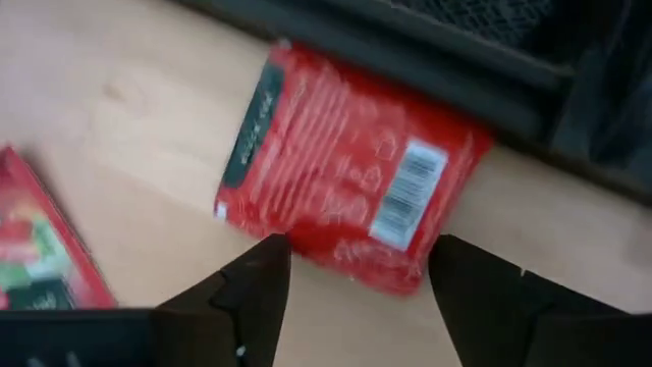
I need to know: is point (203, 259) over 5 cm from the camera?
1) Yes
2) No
1

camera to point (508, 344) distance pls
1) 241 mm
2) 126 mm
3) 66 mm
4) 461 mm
3

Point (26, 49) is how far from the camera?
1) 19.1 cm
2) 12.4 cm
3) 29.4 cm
2

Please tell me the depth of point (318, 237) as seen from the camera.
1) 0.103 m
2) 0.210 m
1

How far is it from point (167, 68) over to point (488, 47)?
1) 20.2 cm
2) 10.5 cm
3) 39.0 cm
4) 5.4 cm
2

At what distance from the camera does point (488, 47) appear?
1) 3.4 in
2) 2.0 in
1

